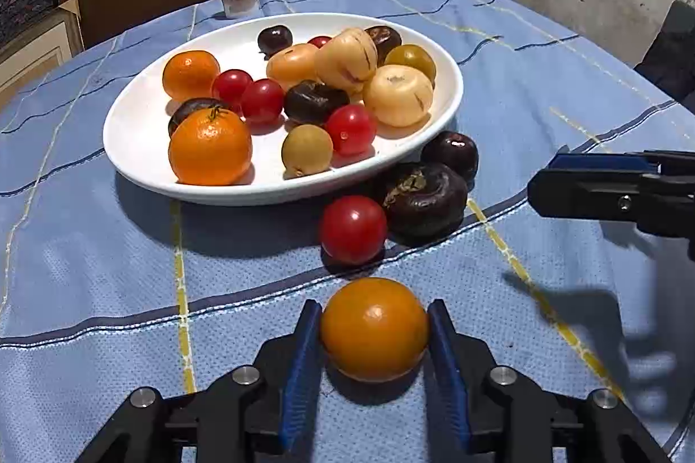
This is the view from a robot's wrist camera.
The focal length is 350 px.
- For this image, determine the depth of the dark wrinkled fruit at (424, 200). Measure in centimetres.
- 16 centimetres or so.
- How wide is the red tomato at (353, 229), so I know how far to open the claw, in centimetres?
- I'd put it at 3 centimetres.
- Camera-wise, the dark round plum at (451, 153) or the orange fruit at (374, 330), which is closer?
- Going with the orange fruit.
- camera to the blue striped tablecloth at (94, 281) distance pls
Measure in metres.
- The depth is 0.14 metres.
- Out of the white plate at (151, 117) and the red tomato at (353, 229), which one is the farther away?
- Looks like the white plate.
